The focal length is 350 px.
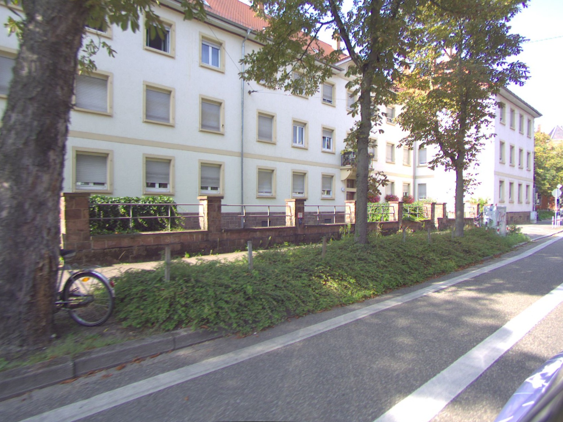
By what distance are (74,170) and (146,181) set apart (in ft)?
9.77

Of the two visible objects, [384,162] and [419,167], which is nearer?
[384,162]

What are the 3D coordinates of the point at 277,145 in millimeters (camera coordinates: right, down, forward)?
(-264, -3635, 19946)

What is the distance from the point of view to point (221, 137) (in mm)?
17289

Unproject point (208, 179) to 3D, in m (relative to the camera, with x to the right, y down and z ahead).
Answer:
(-3.61, -1.49, 16.99)

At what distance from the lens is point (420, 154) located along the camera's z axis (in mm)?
31563

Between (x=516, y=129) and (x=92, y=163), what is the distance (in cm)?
3288

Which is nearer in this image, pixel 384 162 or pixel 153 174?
pixel 153 174

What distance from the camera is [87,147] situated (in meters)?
13.0

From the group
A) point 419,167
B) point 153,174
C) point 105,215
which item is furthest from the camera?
point 419,167

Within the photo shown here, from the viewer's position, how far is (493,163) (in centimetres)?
2760

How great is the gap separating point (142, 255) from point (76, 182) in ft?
21.8

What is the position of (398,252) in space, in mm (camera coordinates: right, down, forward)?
(2584, 892, 7999)

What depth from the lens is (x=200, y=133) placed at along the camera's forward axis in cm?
1647

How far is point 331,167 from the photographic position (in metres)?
23.4

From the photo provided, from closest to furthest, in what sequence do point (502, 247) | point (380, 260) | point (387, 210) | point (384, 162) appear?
point (380, 260) → point (502, 247) → point (387, 210) → point (384, 162)

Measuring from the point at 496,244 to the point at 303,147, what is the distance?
39.2 ft

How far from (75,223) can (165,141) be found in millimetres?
8379

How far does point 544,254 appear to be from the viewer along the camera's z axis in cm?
1162

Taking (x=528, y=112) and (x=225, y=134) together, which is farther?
(x=528, y=112)

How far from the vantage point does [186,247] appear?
9333 millimetres

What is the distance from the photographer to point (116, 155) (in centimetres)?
1375

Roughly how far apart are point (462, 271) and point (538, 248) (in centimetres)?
658
